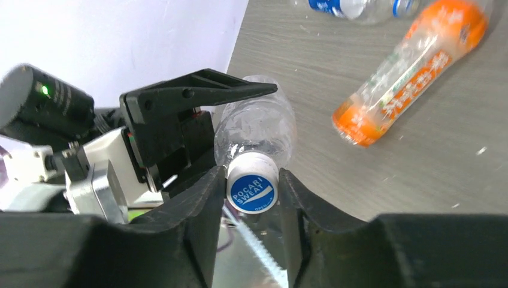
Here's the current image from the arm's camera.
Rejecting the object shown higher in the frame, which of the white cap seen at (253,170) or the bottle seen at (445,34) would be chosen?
The white cap
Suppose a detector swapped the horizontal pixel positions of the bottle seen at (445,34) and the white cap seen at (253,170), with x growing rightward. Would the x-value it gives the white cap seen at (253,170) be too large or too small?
Too large
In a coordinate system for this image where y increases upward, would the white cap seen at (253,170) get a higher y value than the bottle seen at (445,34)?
No
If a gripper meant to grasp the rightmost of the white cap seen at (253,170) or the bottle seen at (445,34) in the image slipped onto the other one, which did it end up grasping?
The white cap
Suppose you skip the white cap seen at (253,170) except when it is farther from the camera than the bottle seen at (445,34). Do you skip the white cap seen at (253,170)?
Yes
